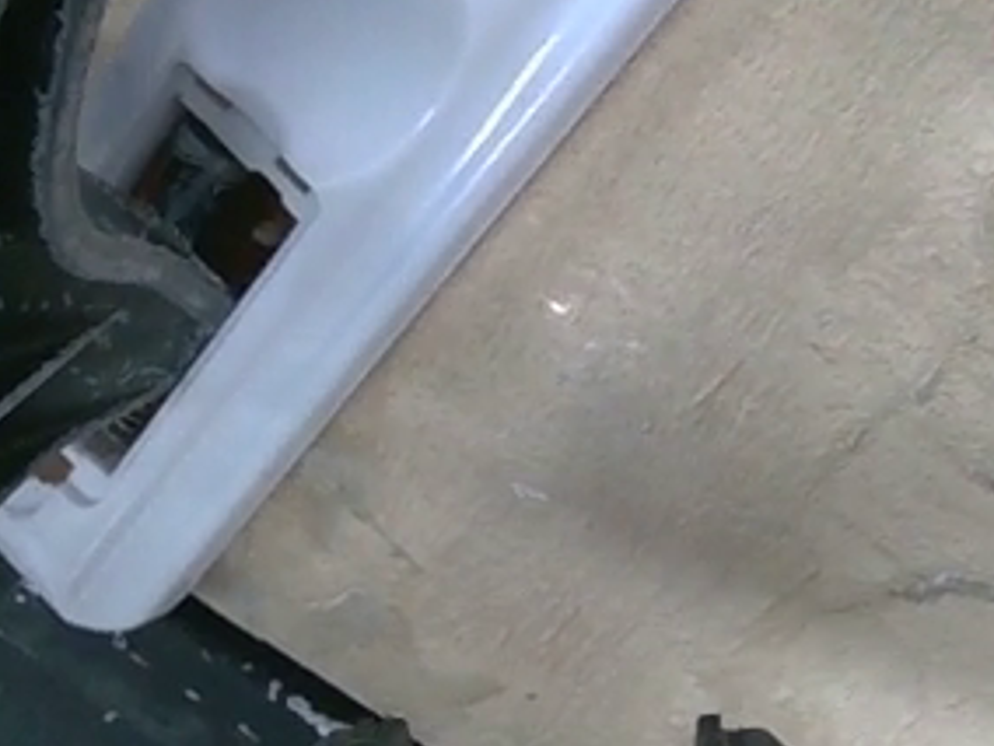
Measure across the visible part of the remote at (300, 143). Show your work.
Real size ≈ 4.8 cm
Edges: (139, 10), (452, 269)
Size in the image = √((452 - 139)² + (269 - 10)²) = 406 px
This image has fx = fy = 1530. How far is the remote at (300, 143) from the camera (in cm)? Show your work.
Distance = focal length × real size / size in the image = 1530 × 4.8 / 406 = 18.1 cm
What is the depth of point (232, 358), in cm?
18.4
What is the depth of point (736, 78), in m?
0.17
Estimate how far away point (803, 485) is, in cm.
18.3
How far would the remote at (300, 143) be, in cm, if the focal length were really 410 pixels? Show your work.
Distance = focal length × real size / size in the image = 410 × 4.8 / 406 = 4.8 cm
